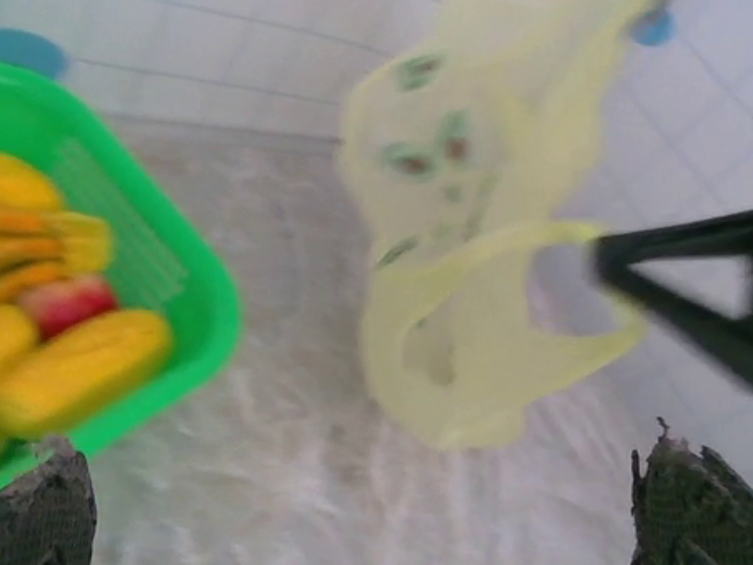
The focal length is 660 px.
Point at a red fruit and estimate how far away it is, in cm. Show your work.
Pixel: (67, 302)
Opposite edges: (32, 317), (107, 284)
Size in the image = sqrt((107 - 32)^2 + (317 - 284)^2) = 82 px
Physical size: about 4.9 cm
Distance from the camera = focal length * physical size / size in the image = 660 * 4.9 / 82 = 39.4 cm
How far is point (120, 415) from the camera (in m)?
0.330
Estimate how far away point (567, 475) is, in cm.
61.5
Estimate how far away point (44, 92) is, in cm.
44.0
